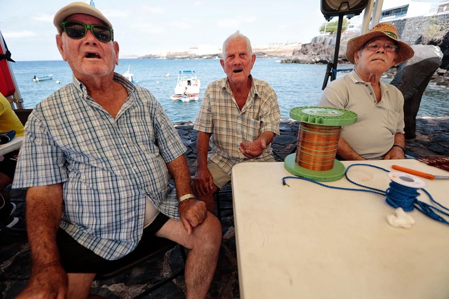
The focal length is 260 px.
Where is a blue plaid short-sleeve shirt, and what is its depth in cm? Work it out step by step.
Position in the image: (102, 164)
Opposite edges: (57, 91), (141, 235)
Size in pixels = √((141 − 57)² + (235 − 91)²) = 167 px
Physical size ≈ 52.4 cm
Distance from the camera = focal length × physical size ÷ size in pixels = 260 × 52.4 ÷ 167 = 81.6 cm
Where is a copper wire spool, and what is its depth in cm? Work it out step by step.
Position in the image: (317, 146)
Opposite edges: (309, 169), (323, 125)
Size in pixels = √((323 − 309)² + (169 − 125)²) = 46 px
Physical size ≈ 12.6 cm
Distance from the camera = focal length × physical size ÷ size in pixels = 260 × 12.6 ÷ 46 = 71.2 cm
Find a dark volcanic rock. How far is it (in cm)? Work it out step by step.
Position in the image: (416, 82)
Opposite edges: (405, 137), (426, 45)
Size in pixels = √((426 − 405)² + (137 − 45)²) = 94 px
Physical size ≈ 80.4 cm
Distance from the camera = focal length × physical size ÷ size in pixels = 260 × 80.4 ÷ 94 = 222.4 cm
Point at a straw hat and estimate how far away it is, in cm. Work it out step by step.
Position in the image: (382, 32)
Opposite edges: (348, 40), (412, 49)
Size in pixels = √((412 − 348)² + (49 − 40)²) = 65 px
Physical size ≈ 28.7 cm
Distance from the camera = focal length × physical size ÷ size in pixels = 260 × 28.7 ÷ 65 = 114.8 cm
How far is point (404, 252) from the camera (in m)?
0.522
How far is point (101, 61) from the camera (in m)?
0.874
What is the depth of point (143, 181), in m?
0.862
